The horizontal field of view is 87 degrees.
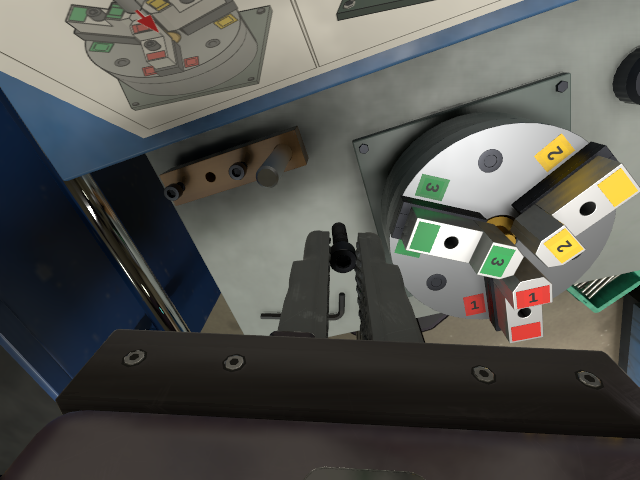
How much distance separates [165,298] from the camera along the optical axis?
1.079ft

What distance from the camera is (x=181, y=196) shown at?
0.990ft

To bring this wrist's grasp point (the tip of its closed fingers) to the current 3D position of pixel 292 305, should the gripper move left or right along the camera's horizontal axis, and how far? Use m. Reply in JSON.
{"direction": "left", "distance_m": 0.020}

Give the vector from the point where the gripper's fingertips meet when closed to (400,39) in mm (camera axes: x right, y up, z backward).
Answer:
(29, 104, -3)

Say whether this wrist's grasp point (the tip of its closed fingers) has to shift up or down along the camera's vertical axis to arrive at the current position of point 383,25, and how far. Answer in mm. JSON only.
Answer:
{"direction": "up", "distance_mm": 102}

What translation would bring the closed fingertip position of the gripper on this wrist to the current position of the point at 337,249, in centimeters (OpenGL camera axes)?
(-0.3, 0.0, 0.8)

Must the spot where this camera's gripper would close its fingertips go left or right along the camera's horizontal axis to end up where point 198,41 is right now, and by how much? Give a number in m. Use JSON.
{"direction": "left", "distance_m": 0.059}

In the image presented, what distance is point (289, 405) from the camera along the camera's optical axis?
0.199 ft

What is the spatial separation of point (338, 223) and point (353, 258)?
0.116 ft

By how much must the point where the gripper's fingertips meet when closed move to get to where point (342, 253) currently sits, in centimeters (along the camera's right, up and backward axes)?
(-0.1, -0.1, 0.8)

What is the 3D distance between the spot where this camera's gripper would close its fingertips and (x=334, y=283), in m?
0.205

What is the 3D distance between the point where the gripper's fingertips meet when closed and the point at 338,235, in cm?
1.2

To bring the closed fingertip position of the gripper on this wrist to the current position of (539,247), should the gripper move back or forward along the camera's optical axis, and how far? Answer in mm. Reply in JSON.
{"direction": "forward", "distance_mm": 39}

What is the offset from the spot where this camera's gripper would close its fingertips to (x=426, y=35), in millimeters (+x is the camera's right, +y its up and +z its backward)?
(42, 107, -6)

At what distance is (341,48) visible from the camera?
16.2cm

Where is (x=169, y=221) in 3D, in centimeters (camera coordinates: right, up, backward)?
(-21.1, 2.6, -47.3)

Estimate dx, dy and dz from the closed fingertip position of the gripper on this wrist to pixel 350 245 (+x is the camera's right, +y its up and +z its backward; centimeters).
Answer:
(0.3, 0.2, 0.4)

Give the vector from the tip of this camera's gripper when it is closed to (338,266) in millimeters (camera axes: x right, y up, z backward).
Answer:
(-2, -8, 5)
